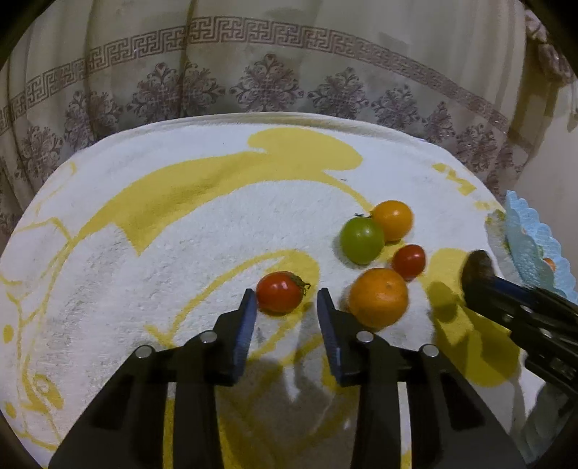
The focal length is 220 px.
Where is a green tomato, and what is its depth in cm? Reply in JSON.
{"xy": [362, 239], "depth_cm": 14.9}
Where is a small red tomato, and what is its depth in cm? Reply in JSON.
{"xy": [409, 261], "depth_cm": 14.5}
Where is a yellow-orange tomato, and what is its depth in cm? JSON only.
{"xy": [392, 219], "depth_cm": 16.7}
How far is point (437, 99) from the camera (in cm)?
38.6
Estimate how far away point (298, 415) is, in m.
0.090
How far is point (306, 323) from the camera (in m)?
0.128
